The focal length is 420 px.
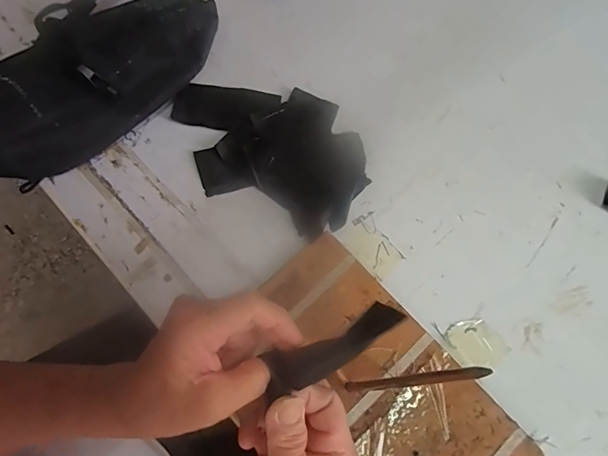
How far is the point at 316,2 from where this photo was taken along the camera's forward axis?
0.535 metres

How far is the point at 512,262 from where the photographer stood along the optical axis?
0.451m

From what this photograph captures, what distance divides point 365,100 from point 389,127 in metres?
0.043

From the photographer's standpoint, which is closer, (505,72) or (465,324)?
(465,324)

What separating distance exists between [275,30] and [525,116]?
31.2 centimetres

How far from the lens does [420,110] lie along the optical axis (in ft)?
1.656

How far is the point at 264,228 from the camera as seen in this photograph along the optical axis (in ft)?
1.410

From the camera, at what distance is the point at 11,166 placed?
370 mm

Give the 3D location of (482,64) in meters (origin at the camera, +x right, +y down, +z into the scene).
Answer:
(0.216, -0.199, 0.540)

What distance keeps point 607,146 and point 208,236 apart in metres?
0.456

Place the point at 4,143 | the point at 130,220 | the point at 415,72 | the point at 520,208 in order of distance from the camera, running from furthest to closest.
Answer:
the point at 415,72, the point at 520,208, the point at 130,220, the point at 4,143

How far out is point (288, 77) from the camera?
0.497 meters

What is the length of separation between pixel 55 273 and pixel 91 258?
10.2cm

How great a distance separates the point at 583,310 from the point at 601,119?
0.748 ft

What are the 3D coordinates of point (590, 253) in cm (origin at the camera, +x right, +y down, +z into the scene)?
(29.6, 2.7, 46.3)

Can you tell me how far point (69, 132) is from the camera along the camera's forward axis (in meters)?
0.383

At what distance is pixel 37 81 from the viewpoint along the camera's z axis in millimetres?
365

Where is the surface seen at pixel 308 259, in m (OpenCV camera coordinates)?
(0.003, 0.031, 0.416)

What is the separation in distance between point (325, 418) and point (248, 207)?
0.797ft

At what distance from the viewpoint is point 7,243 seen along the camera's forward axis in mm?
1151

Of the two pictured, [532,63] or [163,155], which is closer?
[163,155]

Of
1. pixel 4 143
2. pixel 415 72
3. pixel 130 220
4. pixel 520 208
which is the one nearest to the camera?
pixel 4 143

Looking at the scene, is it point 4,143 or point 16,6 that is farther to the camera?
point 16,6
